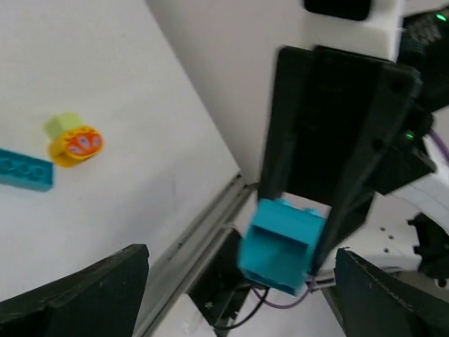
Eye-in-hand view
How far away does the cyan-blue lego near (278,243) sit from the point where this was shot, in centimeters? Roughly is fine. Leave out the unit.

19

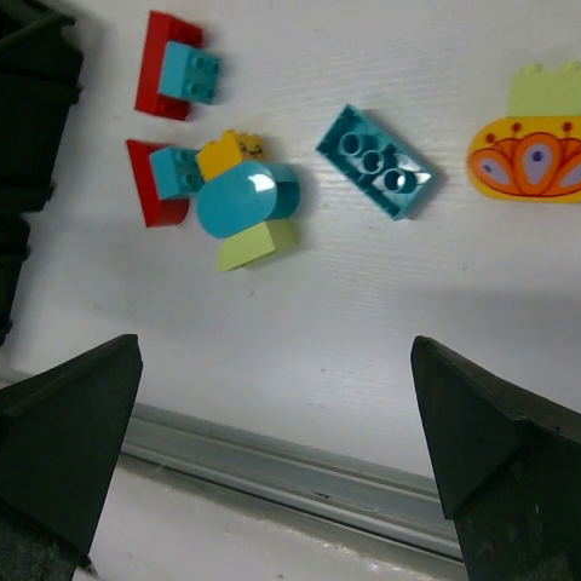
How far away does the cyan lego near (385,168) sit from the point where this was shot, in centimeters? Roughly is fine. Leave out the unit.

26

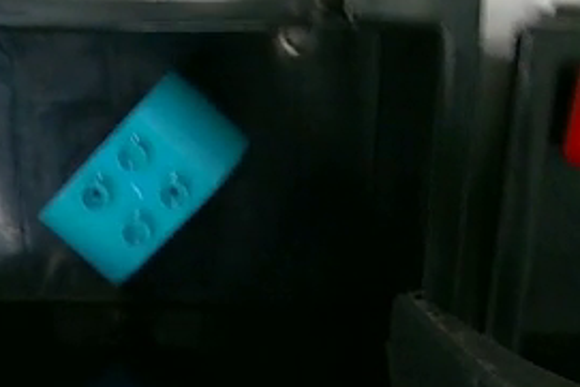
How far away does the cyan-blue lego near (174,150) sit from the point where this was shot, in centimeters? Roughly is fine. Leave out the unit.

24

